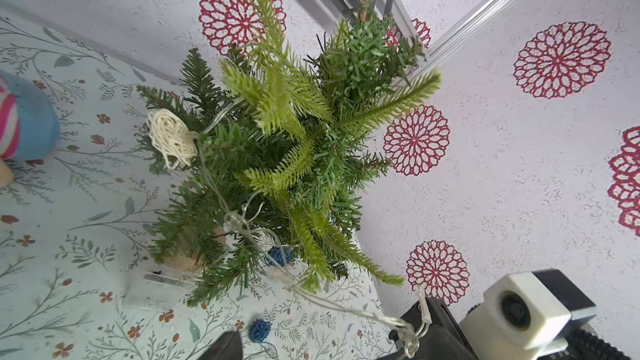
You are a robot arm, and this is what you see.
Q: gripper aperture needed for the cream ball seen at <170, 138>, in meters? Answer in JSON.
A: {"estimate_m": 0.026}
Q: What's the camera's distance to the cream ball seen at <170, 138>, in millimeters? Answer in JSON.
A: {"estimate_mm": 183}
